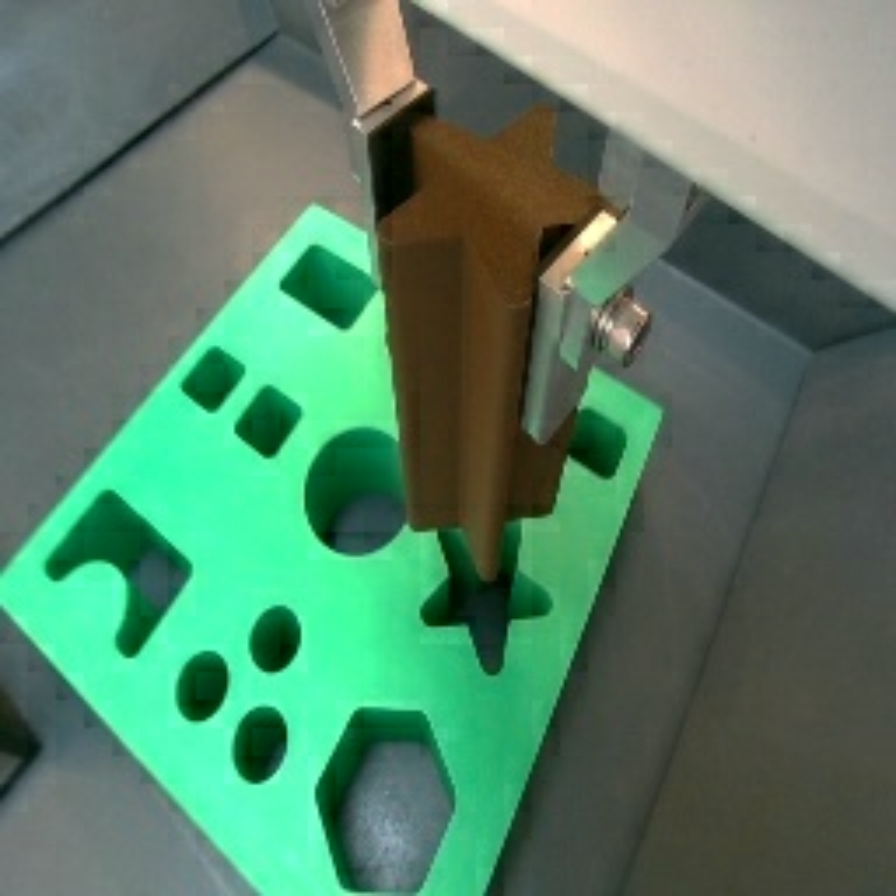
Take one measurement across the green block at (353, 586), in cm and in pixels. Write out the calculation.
True span ≈ 23.1 cm
Endpoints: (112, 445), (556, 705)
Apparent span = sqrt((556 - 112)^2 + (705 - 445)^2) = 515 px
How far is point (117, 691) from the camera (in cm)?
22.2
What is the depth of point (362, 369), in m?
0.29
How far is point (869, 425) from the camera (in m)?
0.28
